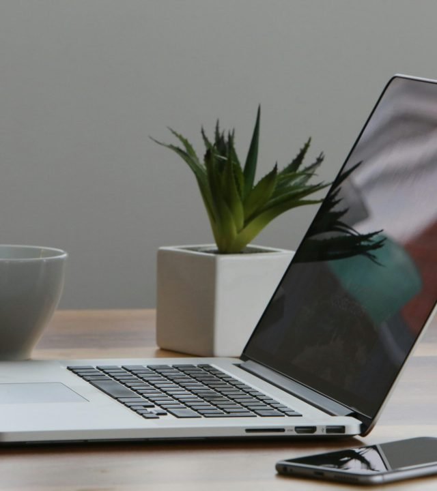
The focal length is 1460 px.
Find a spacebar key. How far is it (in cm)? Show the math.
Pixel: (113, 389)
Endpoints: (89, 380), (136, 395)
Size in the image = √((136 - 89)² + (395 - 380)²) = 49 px
Real size ≈ 3.5 cm
Distance from the camera = focal length · real size / size in the image = 1460 · 3.5 / 49 = 104.3 cm
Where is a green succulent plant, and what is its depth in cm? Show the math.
Pixel: (240, 190)
Endpoints: (151, 138), (318, 202)
Size in the image = √((318 - 151)² + (202 - 138)²) = 179 px
Real size ≈ 15.5 cm
Distance from the camera = focal length · real size / size in the image = 1460 · 15.5 / 179 = 126.4 cm
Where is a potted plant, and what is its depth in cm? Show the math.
Pixel: (228, 265)
Endpoints: (193, 353), (259, 108)
Size in the image = √((259 - 193)² + (353 - 108)²) = 254 px
Real size ≈ 21.9 cm
Distance from the camera = focal length · real size / size in the image = 1460 · 21.9 / 254 = 125.9 cm
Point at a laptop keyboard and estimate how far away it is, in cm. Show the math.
Pixel: (181, 391)
Endpoints: (69, 368), (298, 413)
Size in the image = √((298 - 69)² + (413 - 368)²) = 233 px
Real size ≈ 16.4 cm
Distance from the camera = focal length · real size / size in the image = 1460 · 16.4 / 233 = 102.8 cm
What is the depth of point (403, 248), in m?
1.03
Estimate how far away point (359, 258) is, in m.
1.09
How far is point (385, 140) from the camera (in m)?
1.14
